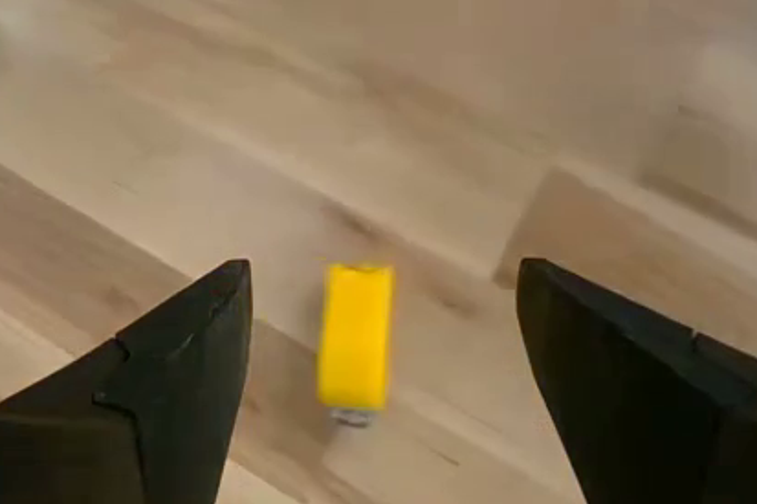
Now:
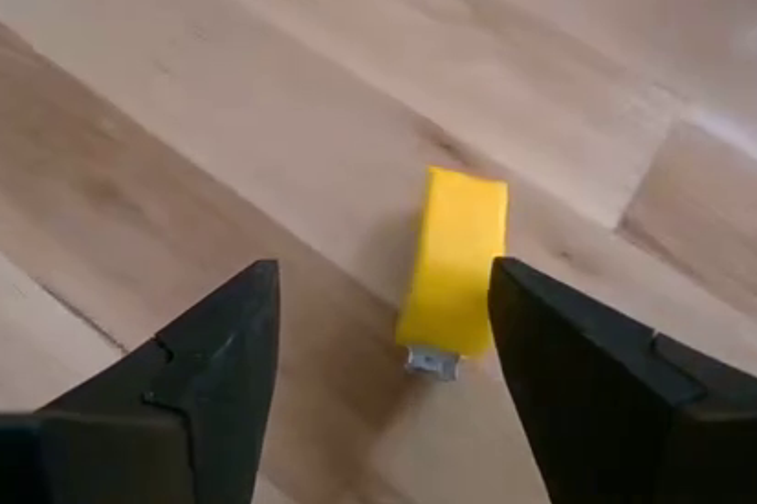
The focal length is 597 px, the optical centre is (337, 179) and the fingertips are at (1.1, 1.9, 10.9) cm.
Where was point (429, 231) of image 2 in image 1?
[329, 319]
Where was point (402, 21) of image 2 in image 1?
[304, 107]
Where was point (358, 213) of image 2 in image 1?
[290, 288]
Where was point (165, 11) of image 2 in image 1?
[116, 131]
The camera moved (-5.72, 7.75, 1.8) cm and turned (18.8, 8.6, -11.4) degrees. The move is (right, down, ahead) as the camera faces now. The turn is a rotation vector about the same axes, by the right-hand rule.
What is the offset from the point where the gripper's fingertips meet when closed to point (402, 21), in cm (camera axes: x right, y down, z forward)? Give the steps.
Match in image 1: (304, 107)
Lens distortion: small
Corrected for the turn = (304, 107) rotated by (-18.8, -8.6, 11.4) degrees = (207, 290)
Parallax in y = 290 − 21 = 269 px
Pixels from centre = 290 − 179 = 111 px
Depth = (focal length × move down − pixels from centre × move ahead) ÷ parallax = (597 × 7.75 − 111 × 1.8) ÷ 269 = (4626.75 − 199.8) ÷ 269 = 4426.95 ÷ 269 = 16.5 cm
Right of the camera = (x − centre x) × depth ÷ focal length = (402 − 337) × 16.5 ÷ 597 = 1.8 cm
Down from the camera = (y − centre y) × depth ÷ focal length = (21 − 179) × 16.5 ÷ 597 = -4.4 cm
From the fingertips = (right, down, depth) − fingertips = (1.8, -4.4, 16.5) − (1.1, 1.9, 10.9) = (0.7, -6.3, 5.6) cm
Between the fingers? no
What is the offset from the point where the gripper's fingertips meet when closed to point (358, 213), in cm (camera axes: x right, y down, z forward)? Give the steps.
Match in image 1: (290, 288)
Lens distortion: small
Corrected for the turn = (290, 288) rotated by (-18.8, -8.6, 11.4) degrees = (140, 494)
Parallax in y = 494 − 213 = 281 px
Pixels from centre = 494 − 179 = 315 px
Depth = (focal length × move down − pixels from centre × move ahead) ÷ parallax = (597 × 7.75 − 315 × 1.8) ÷ 281 = (4626.75 − 567) ÷ 281 = 4059.75 ÷ 281 = 14.4 cm
Right of the camera = (x − centre x) × depth ÷ focal length = (358 − 337) × 14.4 ÷ 597 = 0.5 cm
Down from the camera = (y − centre y) × depth ÷ focal length = (213 − 179) × 14.4 ÷ 597 = 0.8 cm
From the fingertips = (right, down, depth) − fingertips = (0.5, 0.8, 14.4) − (1.1, 1.9, 10.9) = (-0.6, -1.1, 3.5) cm
Between the fingers? no
